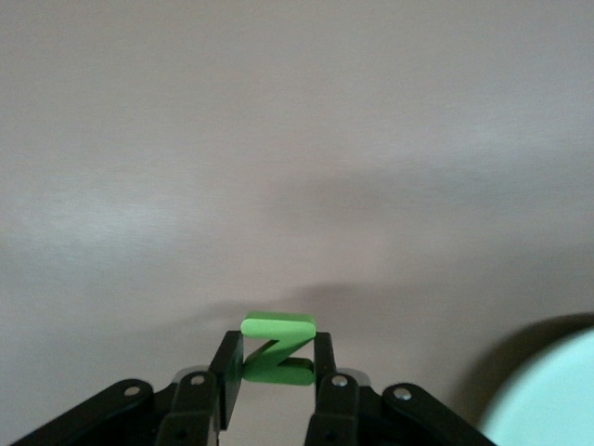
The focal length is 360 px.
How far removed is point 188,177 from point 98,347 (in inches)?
4.35

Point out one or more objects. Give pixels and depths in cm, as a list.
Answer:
- desk (279, 139): 19.8 cm
- green plate (548, 400): 19.8 cm

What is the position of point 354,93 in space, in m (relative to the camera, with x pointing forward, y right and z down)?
(0.197, 0.030, -0.073)

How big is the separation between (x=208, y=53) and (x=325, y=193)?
10.0 centimetres

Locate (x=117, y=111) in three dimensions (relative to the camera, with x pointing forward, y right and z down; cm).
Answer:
(19.7, -10.1, -6.3)

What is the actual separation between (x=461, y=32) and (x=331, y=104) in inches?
3.19

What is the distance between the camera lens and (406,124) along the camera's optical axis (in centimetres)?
19.8

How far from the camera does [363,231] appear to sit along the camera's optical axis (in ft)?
0.662

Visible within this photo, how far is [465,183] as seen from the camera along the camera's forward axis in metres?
0.200

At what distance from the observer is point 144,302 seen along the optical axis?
20.4cm

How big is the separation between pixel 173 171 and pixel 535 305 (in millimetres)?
220

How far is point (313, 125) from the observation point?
198 millimetres

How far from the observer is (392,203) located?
0.201m

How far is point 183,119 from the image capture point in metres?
0.197

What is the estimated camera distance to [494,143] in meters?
0.199
